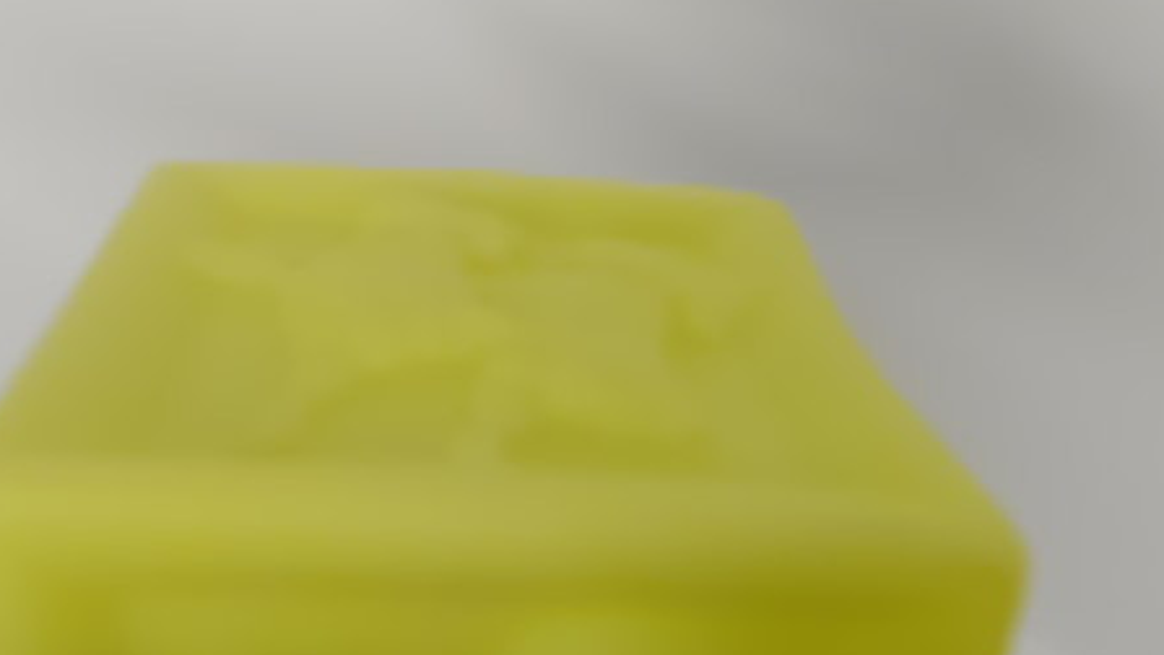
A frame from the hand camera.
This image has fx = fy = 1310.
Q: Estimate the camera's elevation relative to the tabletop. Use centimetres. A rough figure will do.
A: 25 cm
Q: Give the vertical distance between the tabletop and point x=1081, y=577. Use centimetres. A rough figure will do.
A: 0 cm
